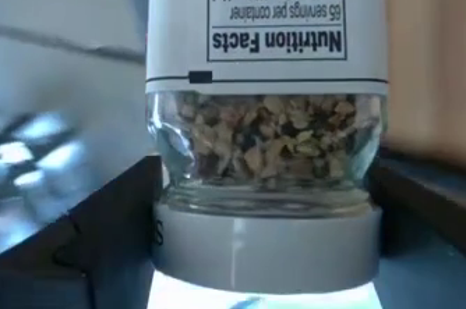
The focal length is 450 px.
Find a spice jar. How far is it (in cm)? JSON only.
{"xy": [269, 75], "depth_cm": 7.2}
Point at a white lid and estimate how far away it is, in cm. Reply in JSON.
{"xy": [232, 254], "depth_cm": 7.1}
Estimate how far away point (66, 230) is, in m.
0.069
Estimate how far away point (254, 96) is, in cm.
7.2
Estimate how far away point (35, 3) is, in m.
2.242
